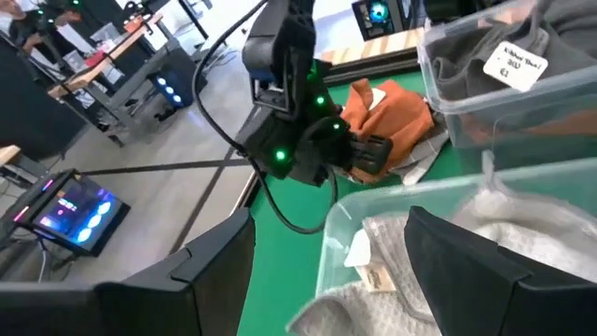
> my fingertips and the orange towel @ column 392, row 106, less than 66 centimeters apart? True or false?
true
